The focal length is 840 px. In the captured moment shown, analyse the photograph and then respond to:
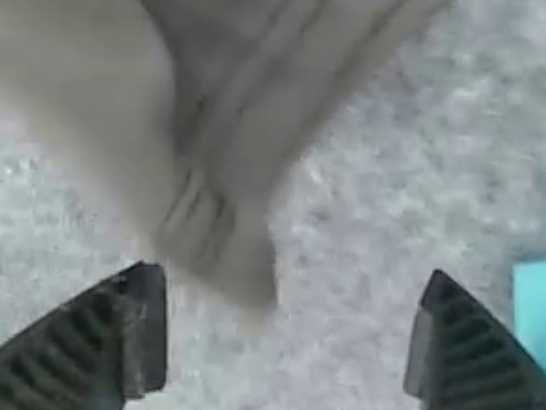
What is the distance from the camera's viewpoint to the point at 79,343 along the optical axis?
0.373ft

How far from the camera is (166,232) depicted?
19.6 cm

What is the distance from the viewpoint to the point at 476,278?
8.02 inches

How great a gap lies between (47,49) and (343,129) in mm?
65

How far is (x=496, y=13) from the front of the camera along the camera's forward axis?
169 mm

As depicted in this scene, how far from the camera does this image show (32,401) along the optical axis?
0.101 m

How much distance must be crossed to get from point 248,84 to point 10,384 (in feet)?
0.306

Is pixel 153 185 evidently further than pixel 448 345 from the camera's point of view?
Yes

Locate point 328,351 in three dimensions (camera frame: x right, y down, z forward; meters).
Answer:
(0.014, 0.037, 0.217)

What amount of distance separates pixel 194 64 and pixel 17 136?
4.5cm

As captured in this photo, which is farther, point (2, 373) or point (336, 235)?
point (336, 235)

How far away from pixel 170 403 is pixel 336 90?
0.332 feet

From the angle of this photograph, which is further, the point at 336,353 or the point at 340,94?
the point at 336,353

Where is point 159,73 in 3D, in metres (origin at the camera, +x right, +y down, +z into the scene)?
(-0.024, -0.028, 0.175)

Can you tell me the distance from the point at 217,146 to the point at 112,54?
0.102ft

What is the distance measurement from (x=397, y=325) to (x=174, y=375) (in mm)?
60

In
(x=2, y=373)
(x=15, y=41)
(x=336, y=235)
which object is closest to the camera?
(x=2, y=373)

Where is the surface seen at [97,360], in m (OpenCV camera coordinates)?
(-0.023, 0.020, 0.111)

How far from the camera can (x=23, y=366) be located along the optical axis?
107mm

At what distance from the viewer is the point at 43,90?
0.579 feet

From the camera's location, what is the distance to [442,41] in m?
0.172

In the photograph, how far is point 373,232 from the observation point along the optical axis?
19.7cm

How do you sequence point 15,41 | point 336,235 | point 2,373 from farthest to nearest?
point 336,235, point 15,41, point 2,373
